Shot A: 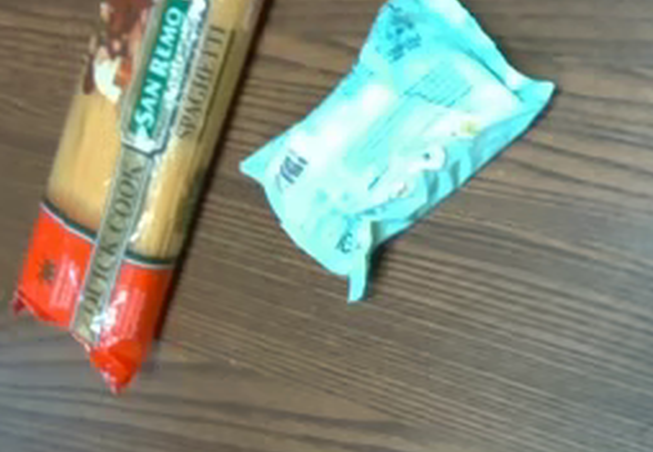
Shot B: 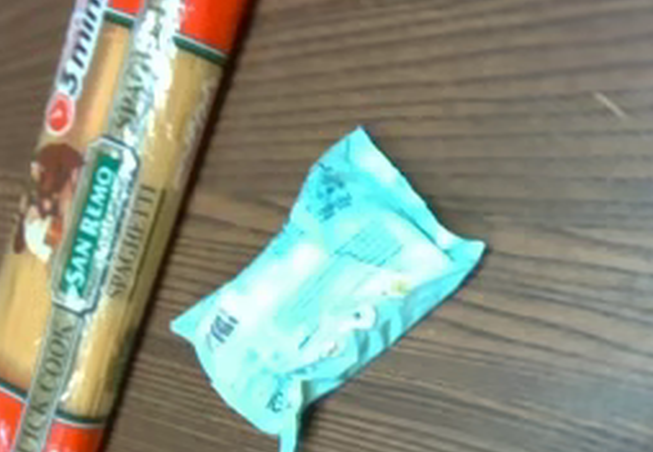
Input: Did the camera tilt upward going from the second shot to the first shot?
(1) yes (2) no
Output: 2
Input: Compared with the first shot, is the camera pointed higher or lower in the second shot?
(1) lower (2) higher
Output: 2
